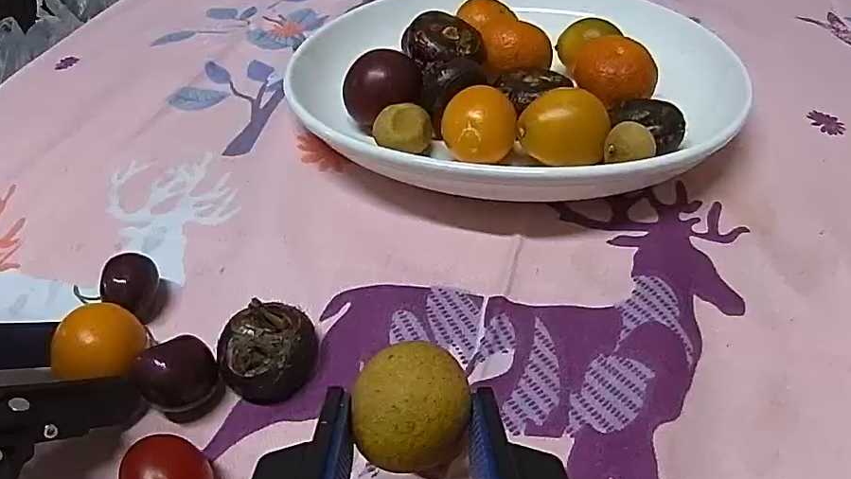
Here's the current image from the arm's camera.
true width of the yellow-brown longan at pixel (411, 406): 2.4 cm
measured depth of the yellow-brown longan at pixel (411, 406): 10.8 cm
